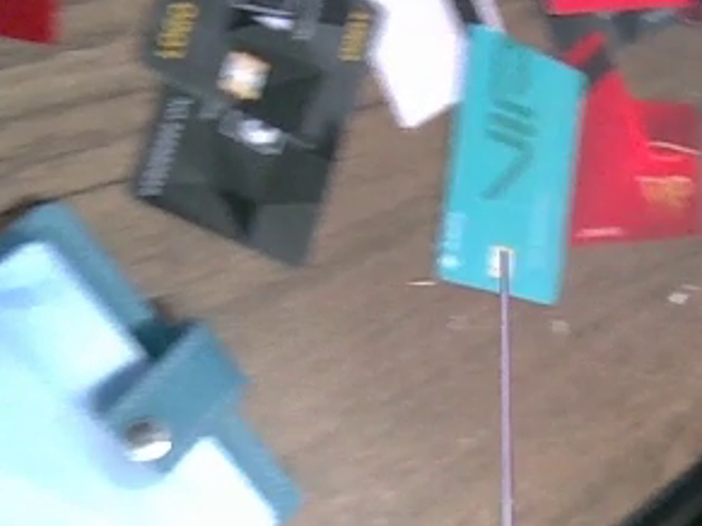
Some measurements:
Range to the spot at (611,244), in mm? 352 millimeters.
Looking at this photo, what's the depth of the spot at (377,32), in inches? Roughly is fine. 12 inches.
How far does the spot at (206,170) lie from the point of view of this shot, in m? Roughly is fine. 0.26 meters.
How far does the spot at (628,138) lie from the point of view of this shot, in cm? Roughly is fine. 36 centimeters.
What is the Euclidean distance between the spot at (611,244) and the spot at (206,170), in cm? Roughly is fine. 16 centimeters.
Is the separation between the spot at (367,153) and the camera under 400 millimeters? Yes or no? Yes.
